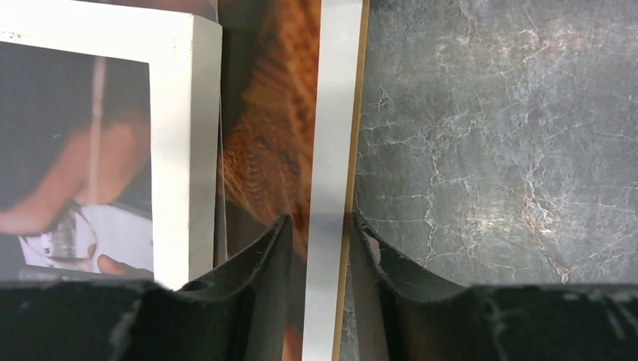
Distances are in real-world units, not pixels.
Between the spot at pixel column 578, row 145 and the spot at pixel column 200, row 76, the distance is 6 inches.
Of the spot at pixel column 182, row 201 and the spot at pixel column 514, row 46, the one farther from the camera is the spot at pixel column 182, row 201.
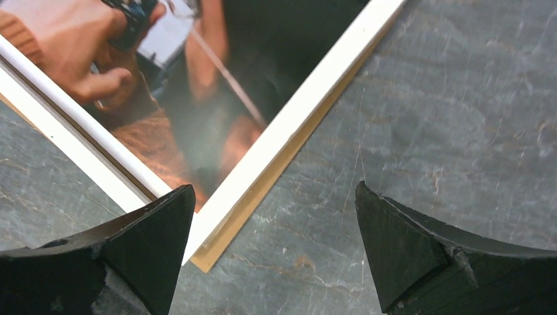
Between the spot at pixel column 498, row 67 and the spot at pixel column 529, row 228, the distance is 5 inches.
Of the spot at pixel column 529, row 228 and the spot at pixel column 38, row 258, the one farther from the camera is the spot at pixel column 529, row 228.
